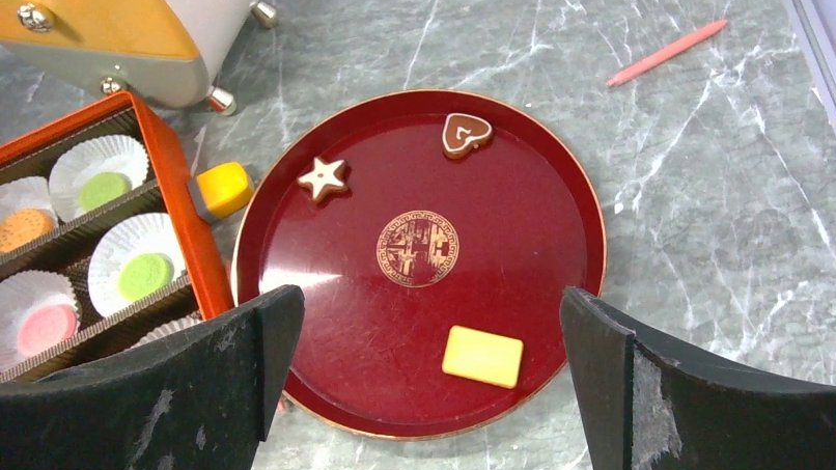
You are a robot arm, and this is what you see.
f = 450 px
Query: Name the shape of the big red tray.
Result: Round
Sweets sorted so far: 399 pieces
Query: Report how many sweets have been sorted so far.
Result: 399 pieces
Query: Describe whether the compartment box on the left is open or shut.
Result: The box is open, with its contents showing.
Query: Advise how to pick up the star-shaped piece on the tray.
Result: Grip it gently by its sides
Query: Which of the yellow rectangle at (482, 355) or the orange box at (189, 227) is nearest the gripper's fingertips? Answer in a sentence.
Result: Comparing distances from the fingertips to the yellow rectangle at (482, 355) and to the orange box at (189, 227), the shorter one belongs to the yellow rectangle.
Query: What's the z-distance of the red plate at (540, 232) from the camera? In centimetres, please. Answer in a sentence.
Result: The red plate at (540, 232) appears at a camera distance of 37.7 cm.
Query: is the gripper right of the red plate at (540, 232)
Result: no
